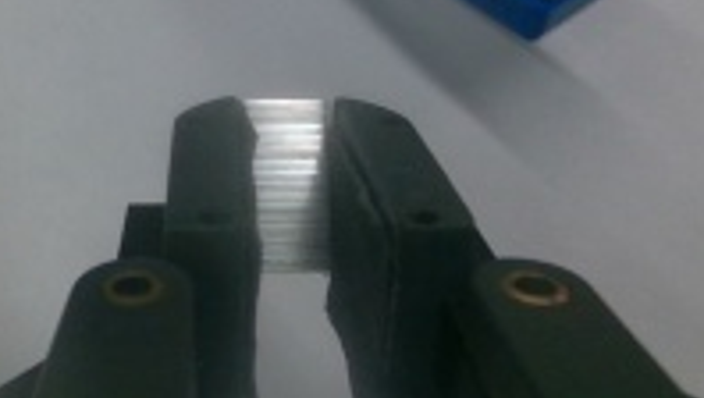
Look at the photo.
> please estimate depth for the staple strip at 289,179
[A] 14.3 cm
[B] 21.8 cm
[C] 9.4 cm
C
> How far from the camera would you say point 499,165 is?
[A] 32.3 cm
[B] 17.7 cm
B
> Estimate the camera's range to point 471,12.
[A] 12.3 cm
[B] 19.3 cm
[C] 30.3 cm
B
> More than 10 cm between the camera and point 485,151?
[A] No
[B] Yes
B
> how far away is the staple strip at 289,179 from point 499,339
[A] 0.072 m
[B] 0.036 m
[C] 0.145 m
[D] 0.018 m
B
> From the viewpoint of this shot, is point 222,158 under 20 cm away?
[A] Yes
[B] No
A
